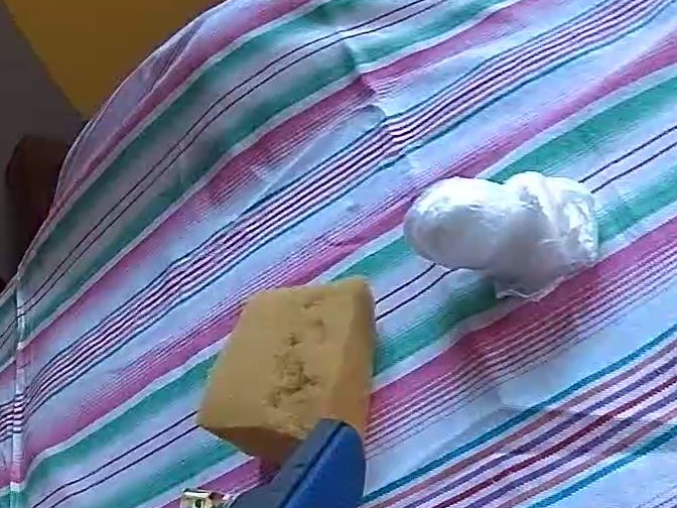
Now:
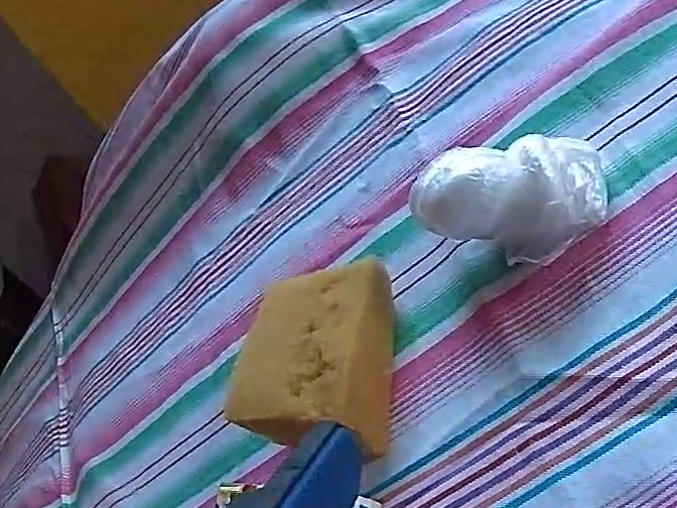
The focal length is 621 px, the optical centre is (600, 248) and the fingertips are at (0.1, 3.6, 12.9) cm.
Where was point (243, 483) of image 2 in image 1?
[209, 489]
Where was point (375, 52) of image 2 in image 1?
[372, 73]
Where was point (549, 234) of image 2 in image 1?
[541, 271]
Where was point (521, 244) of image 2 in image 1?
[513, 278]
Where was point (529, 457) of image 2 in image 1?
[506, 487]
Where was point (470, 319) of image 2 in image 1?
[454, 347]
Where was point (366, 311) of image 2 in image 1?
[352, 331]
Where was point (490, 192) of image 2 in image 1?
[489, 225]
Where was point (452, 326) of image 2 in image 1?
[435, 352]
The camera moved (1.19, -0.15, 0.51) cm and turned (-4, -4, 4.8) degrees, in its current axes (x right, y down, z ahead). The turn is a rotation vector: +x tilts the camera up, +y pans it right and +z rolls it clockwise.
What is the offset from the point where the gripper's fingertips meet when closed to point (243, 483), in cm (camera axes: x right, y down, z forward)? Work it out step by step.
In image 1: (209, 489)
Lens distortion: too large to triangulate
Depth by eye ≈ 22.4 cm
Right of the camera ≈ -15.6 cm
Down from the camera ≈ 10.2 cm
From the fingertips = (right, down, depth) - fingertips = (-15.6, 10.2, 22.4) - (0.1, 3.6, 12.9) = (-15.7, 6.6, 9.5) cm
Between the fingers? no
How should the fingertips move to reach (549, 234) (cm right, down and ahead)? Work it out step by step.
In image 1: (541, 271)
Lens distortion: small
Corrected for the turn = (541, 271) rotated by (4, 4, -4.8) degrees = (585, 231)
Shift in x = 585 - 549 = 36 px
Pixels from centre = 585 - 600 = -15 px
Depth = (focal length × move right - pixels from centre × move ahead) / shift = (621 × 1.19 - (-15) × 0.51) / 36 = (738.99 - (-7.65)) / 36 = 746.64 / 36 = 20.7 cm
Right of the camera = (x - centre x) × depth / focal length = (549 - 600) × 20.7 / 621 = -1.7 cm
Down from the camera = (y - centre y) × depth / focal length = (234 - 248) × 20.7 / 621 = -0.5 cm
From the fingertips = (right, down, depth) - fingertips = (-1.7, -0.5, 20.7) - (0.1, 3.6, 12.9) = (-1.8, -4.1, 7.8) cm
Between the fingers? no
